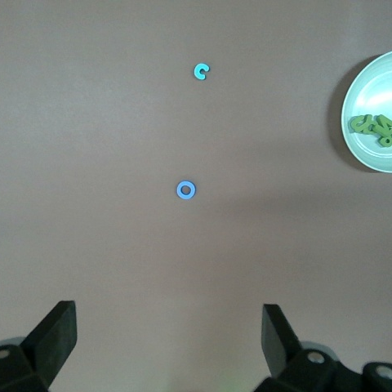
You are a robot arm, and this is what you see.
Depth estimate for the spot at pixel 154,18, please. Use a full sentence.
Relative to the camera, the spot at pixel 154,18 sits at a depth of 20.1 inches.
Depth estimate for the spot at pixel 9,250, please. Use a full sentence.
Relative to the camera, the spot at pixel 9,250 sits at a depth of 23.4 inches.
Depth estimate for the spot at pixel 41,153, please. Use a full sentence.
Relative to the camera, the spot at pixel 41,153 sits at a depth of 21.9 inches.
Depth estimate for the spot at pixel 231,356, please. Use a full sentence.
Relative to the camera, the spot at pixel 231,356 sits at a depth of 25.7 inches.
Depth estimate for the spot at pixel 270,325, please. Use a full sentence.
Relative to the camera, the spot at pixel 270,325 sits at a depth of 5.3 inches.
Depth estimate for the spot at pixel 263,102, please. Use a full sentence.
Relative to the camera, the spot at pixel 263,102 sits at a depth of 21.3 inches.
